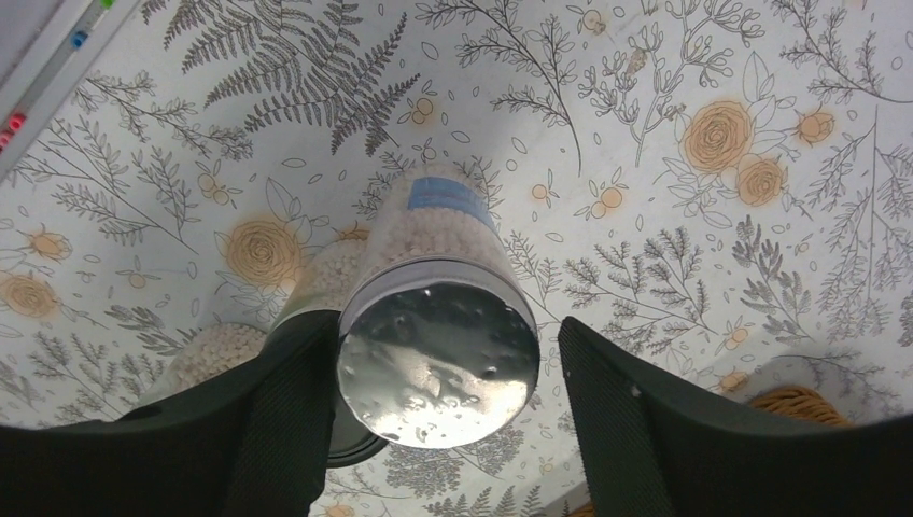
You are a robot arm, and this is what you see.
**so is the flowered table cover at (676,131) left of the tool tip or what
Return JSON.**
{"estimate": false}

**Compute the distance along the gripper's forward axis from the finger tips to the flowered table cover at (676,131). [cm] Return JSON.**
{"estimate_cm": 13.7}

